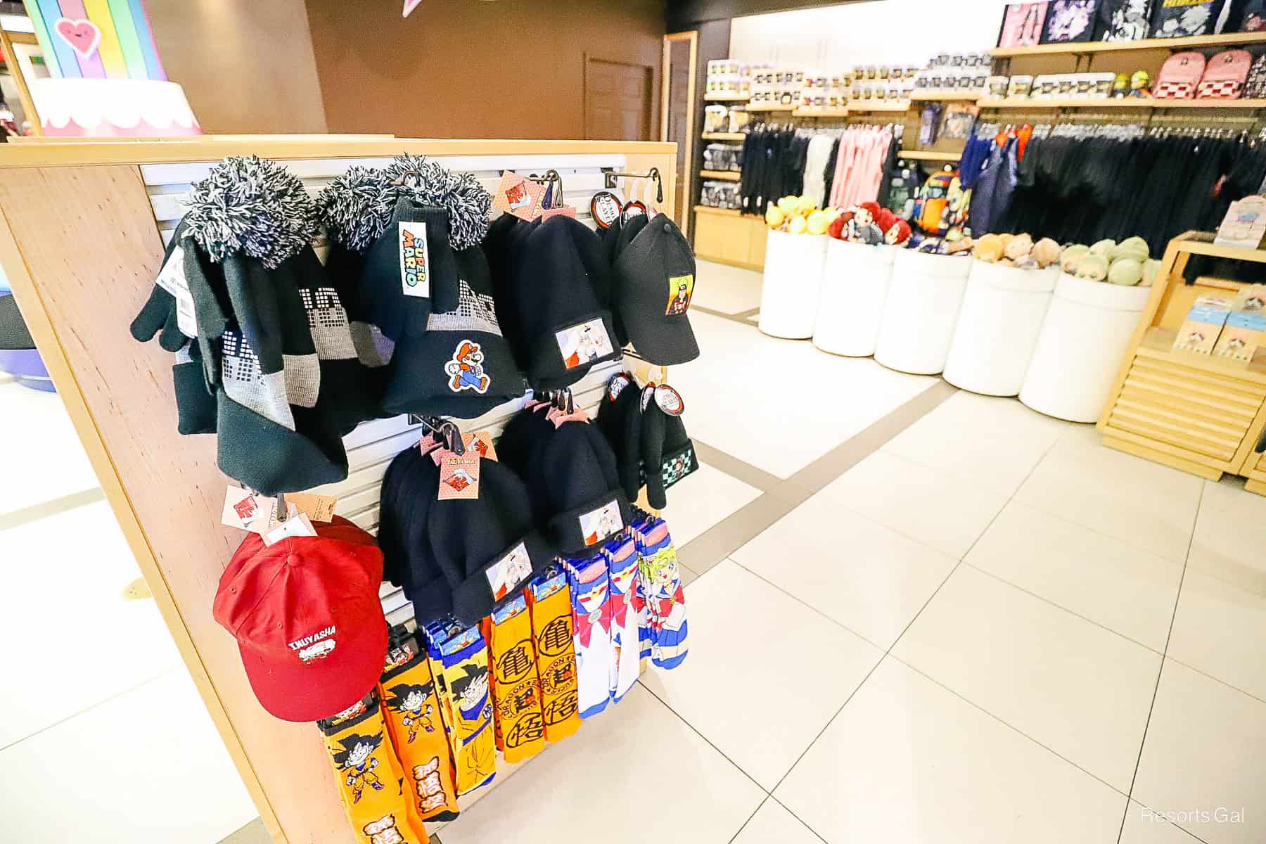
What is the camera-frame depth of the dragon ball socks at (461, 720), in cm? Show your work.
Opposite edges: (451, 622), (477, 790)
True size parallel to the image plane ≈ 34.9 cm
Size in the image = √((477 - 451)² + (790 - 622)²) = 170 px
Focal length ≈ 580 px
Distance = focal length × true size / size in the image = 580 × 34.9 / 170 = 119.1 cm
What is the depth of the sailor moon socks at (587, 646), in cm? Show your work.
Opposite edges: (585, 557), (600, 712)
True size parallel to the image plane ≈ 36.8 cm
Size in the image = √((600 - 585)² + (712 - 557)²) = 156 px
Distance = focal length × true size / size in the image = 580 × 36.8 / 156 = 136.8 cm
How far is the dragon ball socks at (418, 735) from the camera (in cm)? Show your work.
Opposite edges: (393, 627), (441, 822)
True size parallel to the image plane ≈ 39.9 cm
Size in the image = √((441 - 393)² + (822 - 627)²) = 201 px
Distance = focal length × true size / size in the image = 580 × 39.9 / 201 = 115.1 cm
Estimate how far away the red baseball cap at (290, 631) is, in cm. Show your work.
Opposite edges: (316, 522), (316, 721)
True size parallel to the image plane ≈ 30.5 cm
Size in the image = 721 - 522 = 199 px
Distance = focal length × true size / size in the image = 580 × 30.5 / 199 = 88.9 cm
